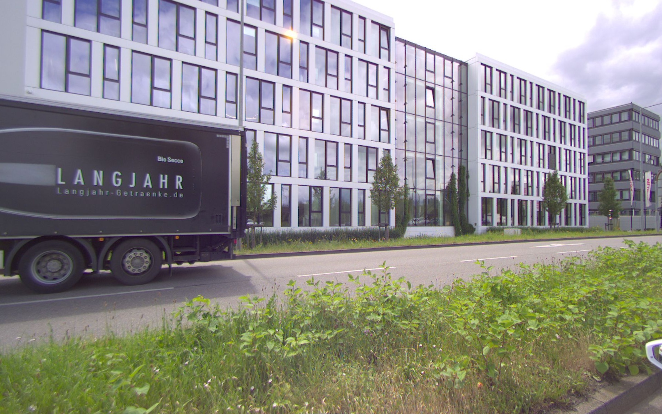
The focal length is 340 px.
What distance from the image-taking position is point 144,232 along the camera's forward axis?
699 centimetres

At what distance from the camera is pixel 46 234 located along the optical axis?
616 cm

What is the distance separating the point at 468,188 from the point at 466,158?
319 centimetres

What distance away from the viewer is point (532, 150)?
42.2m

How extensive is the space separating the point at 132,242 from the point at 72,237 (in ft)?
3.36

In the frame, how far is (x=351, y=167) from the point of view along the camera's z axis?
27.9m

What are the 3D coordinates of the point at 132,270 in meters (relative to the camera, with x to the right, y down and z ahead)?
(-4.83, 1.41, 8.15)

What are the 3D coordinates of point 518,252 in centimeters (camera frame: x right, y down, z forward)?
(700, 154, 1287)

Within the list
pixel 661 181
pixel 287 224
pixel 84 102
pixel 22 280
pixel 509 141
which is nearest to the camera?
pixel 84 102

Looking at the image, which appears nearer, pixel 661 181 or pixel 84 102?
pixel 84 102

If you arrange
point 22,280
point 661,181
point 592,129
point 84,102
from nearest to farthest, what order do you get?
1. point 84,102
2. point 22,280
3. point 661,181
4. point 592,129

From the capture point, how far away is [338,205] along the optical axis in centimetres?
2741

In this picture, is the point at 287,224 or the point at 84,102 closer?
the point at 84,102

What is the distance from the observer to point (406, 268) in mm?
8877

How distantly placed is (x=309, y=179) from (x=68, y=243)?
63.9ft

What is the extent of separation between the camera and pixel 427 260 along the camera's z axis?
405 inches

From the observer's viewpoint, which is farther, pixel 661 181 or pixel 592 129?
pixel 592 129

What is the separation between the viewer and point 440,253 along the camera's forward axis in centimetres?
1213

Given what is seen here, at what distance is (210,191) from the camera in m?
7.64

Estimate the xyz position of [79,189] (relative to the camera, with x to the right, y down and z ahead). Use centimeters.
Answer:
(-479, -36, 639)

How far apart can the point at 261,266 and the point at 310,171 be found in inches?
687

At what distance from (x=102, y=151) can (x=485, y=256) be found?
36.0 ft

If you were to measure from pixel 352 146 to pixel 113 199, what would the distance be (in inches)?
888
